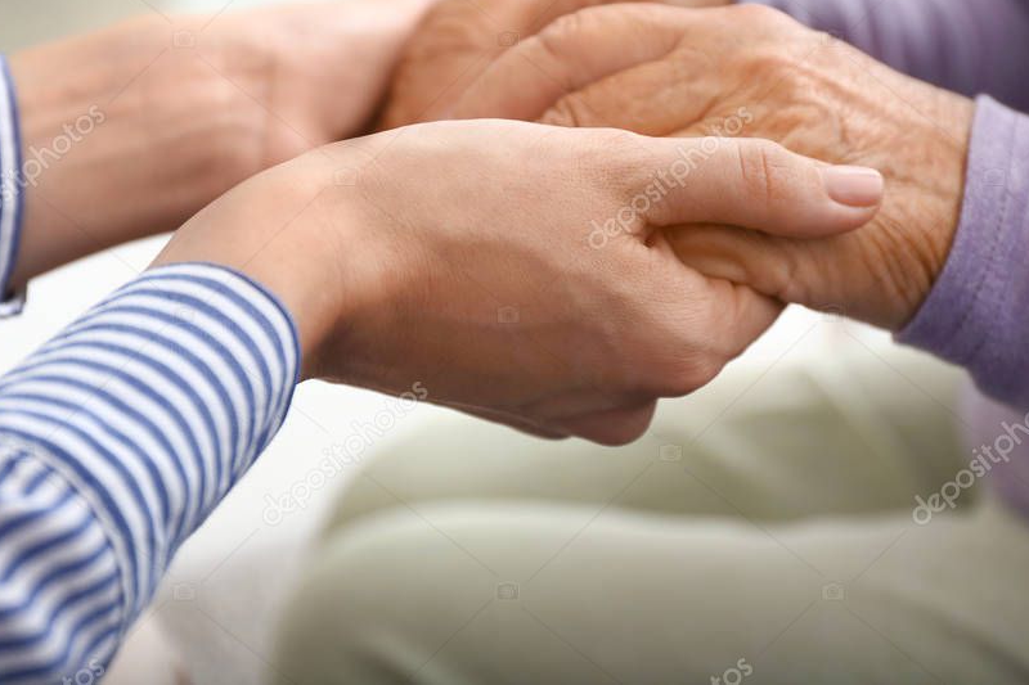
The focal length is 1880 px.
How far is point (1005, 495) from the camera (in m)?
0.74
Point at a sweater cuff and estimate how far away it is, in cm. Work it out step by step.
Pixel: (980, 235)
Opposite edges: (947, 359), (1015, 112)
Apparent size = √((1015 - 947)² + (359 - 112)²) = 256 px
True size ≈ 8.5 cm
Distance from the camera = focal length · true size / apparent size = 1880 · 8.5 / 256 = 62.4 cm
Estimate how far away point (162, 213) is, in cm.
72.7
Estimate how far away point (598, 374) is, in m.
0.63
